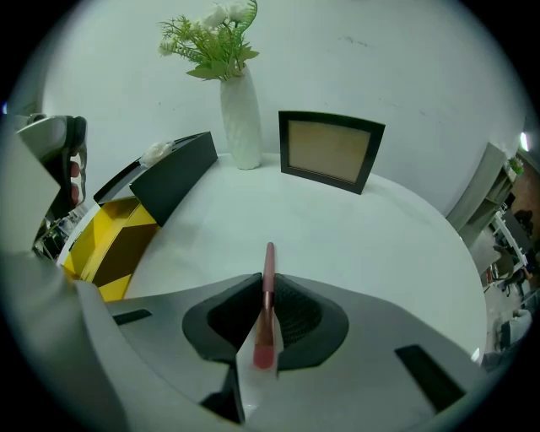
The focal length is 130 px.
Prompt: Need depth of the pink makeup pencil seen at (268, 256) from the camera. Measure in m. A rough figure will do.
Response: 0.12 m

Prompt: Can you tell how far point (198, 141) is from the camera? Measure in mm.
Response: 242 mm

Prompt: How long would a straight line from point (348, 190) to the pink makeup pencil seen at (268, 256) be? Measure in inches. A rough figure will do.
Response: 7 in

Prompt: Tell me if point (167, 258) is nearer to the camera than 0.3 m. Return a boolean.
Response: True

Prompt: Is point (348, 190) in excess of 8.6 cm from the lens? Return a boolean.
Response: True

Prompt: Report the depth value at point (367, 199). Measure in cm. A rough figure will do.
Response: 18 cm

